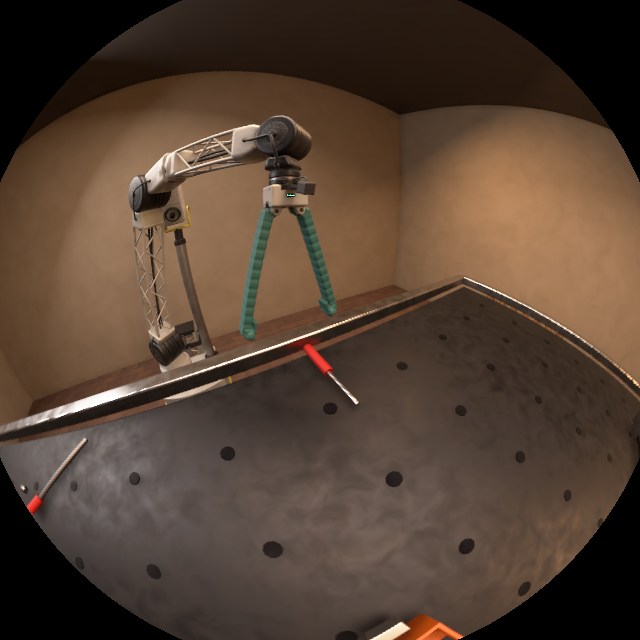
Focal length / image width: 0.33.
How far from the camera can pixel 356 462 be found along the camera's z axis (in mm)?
353

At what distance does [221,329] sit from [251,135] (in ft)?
7.272

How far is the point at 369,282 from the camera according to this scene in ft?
10.366

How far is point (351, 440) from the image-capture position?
0.400 metres

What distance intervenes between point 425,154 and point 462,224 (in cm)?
116.4

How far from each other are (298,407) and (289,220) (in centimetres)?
207.6

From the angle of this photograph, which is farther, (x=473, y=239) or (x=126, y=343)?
(x=473, y=239)

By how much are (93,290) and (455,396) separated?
2.746 m

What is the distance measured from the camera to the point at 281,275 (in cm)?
233.6

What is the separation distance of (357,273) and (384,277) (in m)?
0.633

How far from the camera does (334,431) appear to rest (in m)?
0.422

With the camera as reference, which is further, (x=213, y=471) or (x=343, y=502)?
(x=213, y=471)

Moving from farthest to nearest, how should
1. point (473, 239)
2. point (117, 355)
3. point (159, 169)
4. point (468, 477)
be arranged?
point (473, 239)
point (117, 355)
point (159, 169)
point (468, 477)

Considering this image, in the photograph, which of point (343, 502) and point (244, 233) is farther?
point (244, 233)

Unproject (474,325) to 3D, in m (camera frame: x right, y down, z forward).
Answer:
(0.703, 0.025, 0.776)

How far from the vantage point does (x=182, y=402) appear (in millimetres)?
466

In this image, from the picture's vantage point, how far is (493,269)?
1.915 meters

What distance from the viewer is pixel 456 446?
0.346m

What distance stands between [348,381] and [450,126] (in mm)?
3309

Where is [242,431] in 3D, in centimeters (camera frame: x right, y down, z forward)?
(-17.8, 25.7, 41.4)

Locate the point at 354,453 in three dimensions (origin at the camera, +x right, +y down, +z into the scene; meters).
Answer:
(0.072, 0.277, 0.371)

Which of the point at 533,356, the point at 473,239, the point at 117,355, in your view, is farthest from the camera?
the point at 473,239

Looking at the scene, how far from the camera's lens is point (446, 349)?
0.650 m
